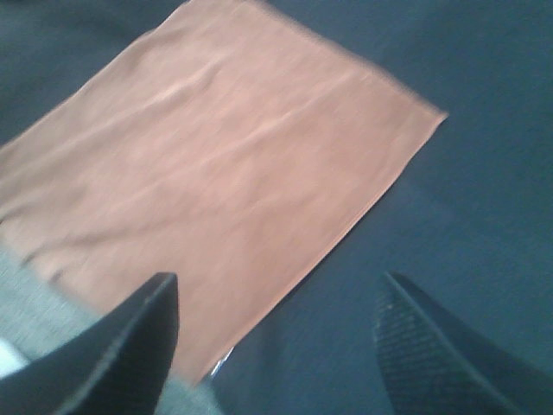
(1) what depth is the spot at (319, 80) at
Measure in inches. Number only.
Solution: 16.7
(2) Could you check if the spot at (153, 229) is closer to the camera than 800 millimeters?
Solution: yes
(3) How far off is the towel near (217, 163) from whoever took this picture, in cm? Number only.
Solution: 38.1
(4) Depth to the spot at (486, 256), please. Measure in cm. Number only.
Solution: 36.0
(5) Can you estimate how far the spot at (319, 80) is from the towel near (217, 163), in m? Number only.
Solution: 0.133
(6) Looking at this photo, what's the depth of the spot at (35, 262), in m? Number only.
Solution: 0.343
